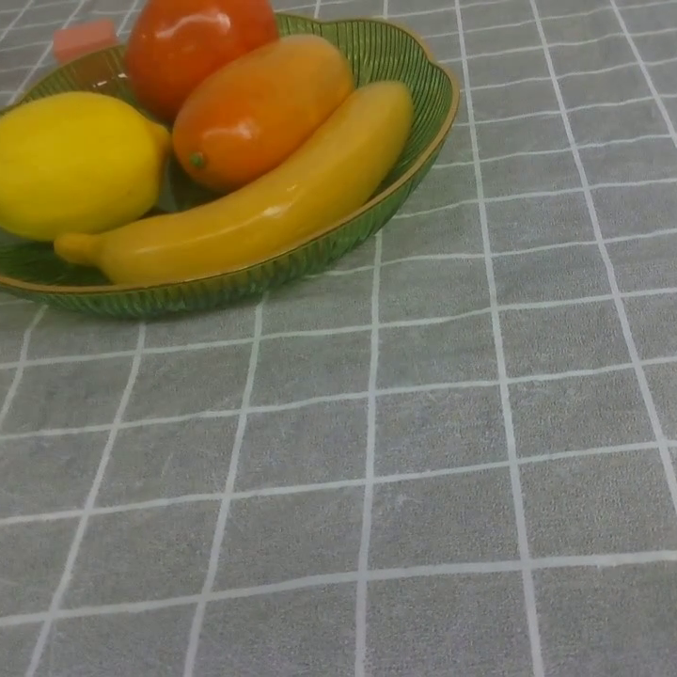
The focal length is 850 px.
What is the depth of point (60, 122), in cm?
36.1
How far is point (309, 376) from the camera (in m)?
0.322
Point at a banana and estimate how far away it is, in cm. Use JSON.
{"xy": [208, 241], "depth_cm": 34.1}
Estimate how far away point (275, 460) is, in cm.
29.3
